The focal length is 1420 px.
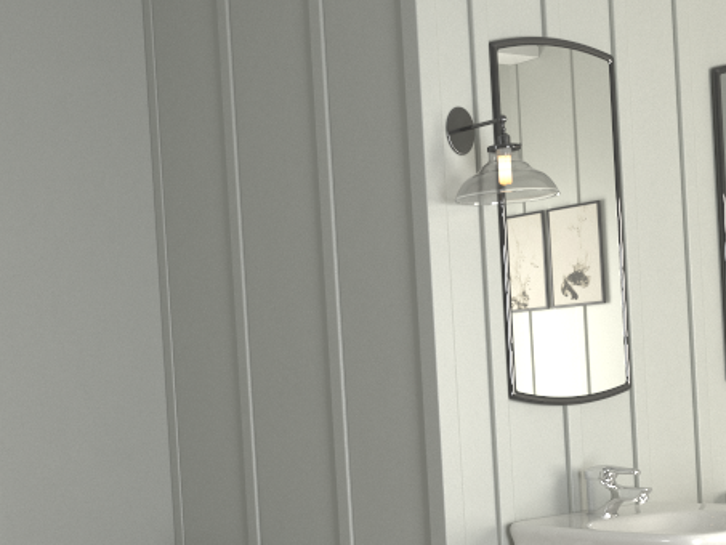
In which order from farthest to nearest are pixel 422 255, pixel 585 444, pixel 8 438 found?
pixel 8 438 → pixel 585 444 → pixel 422 255

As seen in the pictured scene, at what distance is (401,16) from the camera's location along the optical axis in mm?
3310

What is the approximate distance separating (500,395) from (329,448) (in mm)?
477

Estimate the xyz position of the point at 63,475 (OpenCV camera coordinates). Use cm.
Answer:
(-84, 56, 388)

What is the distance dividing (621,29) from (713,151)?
1.50 feet

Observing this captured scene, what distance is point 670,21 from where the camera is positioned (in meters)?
3.85

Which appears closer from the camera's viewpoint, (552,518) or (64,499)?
(552,518)

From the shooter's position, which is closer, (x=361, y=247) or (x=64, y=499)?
(x=361, y=247)

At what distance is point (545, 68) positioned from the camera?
351cm

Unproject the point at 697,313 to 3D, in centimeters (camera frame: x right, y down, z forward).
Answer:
(87, 11, 380)

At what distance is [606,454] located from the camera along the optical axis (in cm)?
356

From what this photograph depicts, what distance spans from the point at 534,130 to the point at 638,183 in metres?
0.40

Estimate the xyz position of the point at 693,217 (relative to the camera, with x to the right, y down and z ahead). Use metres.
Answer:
(0.85, -0.14, 3.82)

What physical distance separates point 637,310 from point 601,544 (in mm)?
792

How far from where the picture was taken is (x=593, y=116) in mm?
3603

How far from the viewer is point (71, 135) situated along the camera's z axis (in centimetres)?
401

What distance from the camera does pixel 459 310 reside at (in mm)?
3285

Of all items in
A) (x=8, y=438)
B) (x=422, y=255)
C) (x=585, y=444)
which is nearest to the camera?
(x=422, y=255)

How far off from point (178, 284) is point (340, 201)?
77 cm

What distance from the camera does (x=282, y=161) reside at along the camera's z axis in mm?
3680

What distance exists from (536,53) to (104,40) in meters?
1.31

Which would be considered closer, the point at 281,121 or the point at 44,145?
the point at 281,121

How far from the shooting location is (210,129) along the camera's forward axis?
12.9 feet
